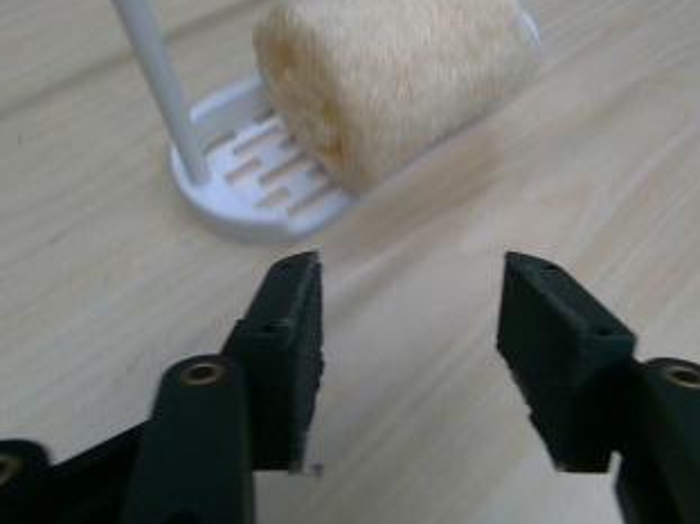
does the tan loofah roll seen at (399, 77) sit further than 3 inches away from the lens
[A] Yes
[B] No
A
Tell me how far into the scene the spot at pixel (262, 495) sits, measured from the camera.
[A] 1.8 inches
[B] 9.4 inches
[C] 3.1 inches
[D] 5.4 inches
D
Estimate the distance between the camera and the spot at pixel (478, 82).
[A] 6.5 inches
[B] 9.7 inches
A
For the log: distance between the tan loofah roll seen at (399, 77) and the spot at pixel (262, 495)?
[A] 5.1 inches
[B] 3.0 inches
A
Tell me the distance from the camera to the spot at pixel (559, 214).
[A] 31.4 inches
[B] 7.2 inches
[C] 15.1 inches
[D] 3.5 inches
B
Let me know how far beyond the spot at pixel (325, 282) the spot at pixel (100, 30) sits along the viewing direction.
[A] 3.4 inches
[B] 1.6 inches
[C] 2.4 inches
C
